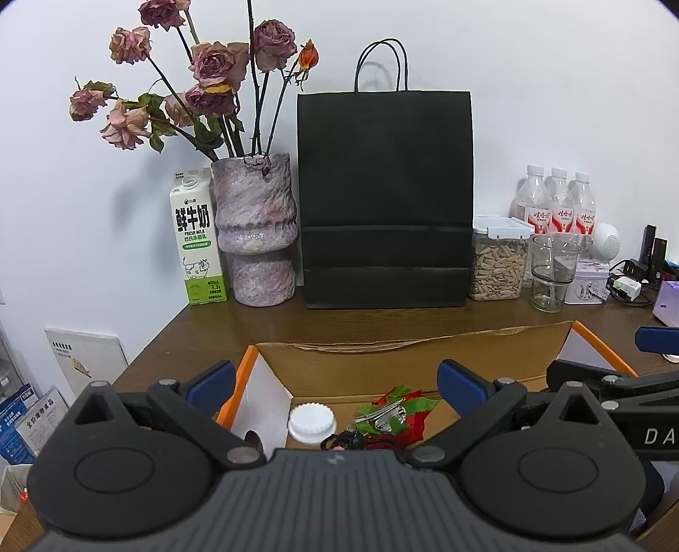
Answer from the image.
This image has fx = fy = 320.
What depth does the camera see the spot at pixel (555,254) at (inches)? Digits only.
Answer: 17.2
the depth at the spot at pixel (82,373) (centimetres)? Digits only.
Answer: 78.5
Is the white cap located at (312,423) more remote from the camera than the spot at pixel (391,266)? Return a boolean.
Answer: False
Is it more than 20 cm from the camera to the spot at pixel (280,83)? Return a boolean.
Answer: True
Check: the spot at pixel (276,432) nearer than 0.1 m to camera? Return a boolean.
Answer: False
